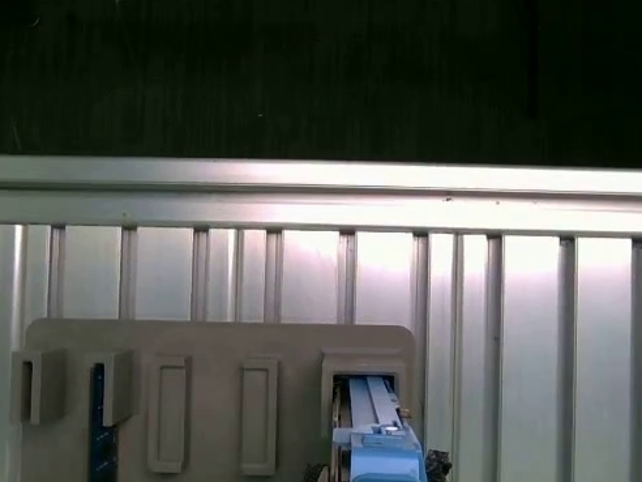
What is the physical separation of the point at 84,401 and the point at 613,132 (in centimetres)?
114.6

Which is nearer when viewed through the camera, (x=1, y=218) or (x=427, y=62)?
(x=1, y=218)

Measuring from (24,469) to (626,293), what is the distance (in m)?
0.336

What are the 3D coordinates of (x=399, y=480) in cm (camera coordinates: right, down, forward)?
(1.9, 5.6, 11.8)

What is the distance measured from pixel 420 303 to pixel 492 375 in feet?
0.179

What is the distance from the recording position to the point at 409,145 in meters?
1.100

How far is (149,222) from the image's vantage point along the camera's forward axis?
11.23 inches

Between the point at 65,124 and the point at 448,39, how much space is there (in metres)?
0.844

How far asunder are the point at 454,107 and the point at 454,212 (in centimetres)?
89.0

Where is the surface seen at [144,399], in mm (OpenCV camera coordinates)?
(-92, 82, 267)

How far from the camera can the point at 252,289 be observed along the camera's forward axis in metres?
0.280

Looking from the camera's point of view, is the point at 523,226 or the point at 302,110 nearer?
the point at 523,226

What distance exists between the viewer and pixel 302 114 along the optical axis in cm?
111.8

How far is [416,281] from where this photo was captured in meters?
0.277

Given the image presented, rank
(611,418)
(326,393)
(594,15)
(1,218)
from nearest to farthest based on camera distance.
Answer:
(326,393) → (611,418) → (1,218) → (594,15)

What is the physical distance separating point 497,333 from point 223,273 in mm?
152

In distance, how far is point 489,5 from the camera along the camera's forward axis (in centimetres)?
111.4

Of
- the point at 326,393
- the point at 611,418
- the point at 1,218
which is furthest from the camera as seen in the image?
the point at 1,218

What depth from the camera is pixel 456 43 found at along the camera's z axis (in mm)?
1111

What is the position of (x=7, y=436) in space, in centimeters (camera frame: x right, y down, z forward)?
(-17.0, 10.6, 27.8)

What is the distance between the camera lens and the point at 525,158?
108.4cm

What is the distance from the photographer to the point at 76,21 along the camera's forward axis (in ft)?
3.795

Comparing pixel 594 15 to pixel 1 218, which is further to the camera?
pixel 594 15
